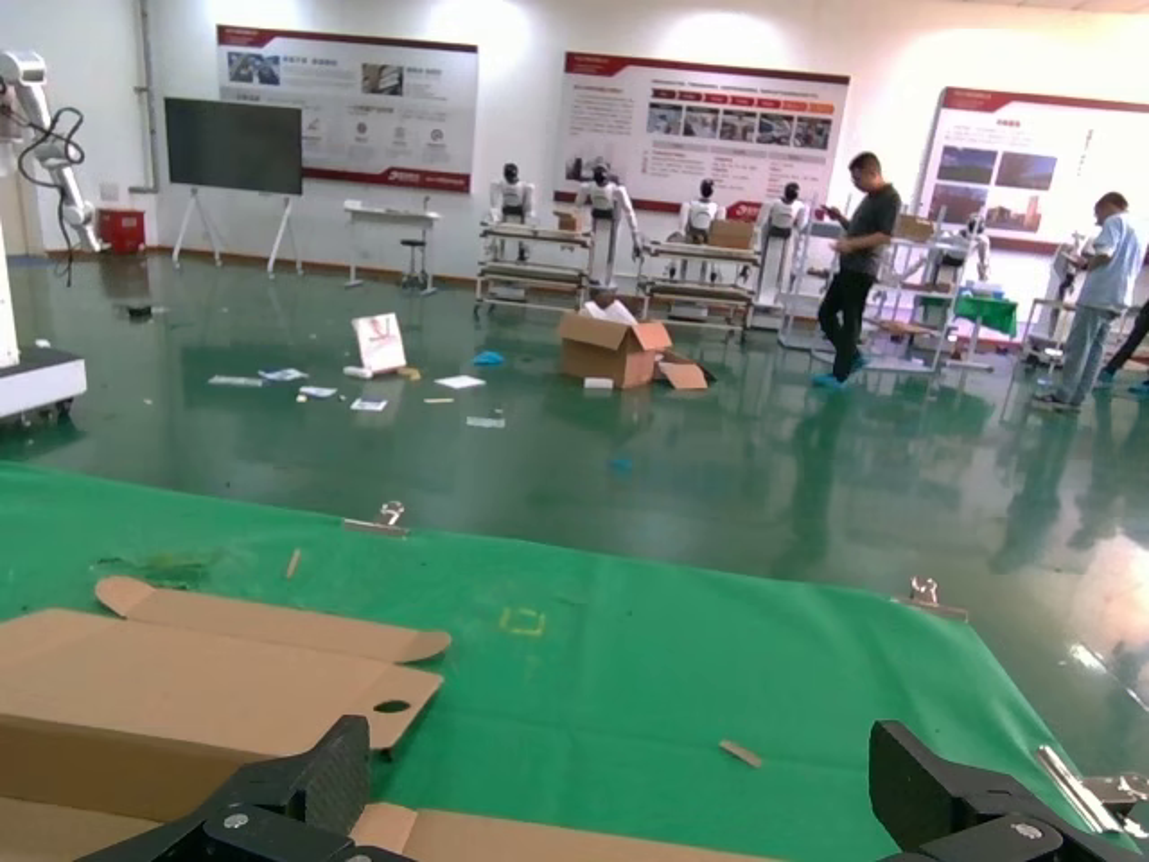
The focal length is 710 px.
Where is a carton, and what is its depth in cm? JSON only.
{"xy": [600, 349], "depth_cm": 425.8}
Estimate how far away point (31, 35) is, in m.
4.96
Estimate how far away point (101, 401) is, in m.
3.15
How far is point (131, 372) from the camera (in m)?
3.58
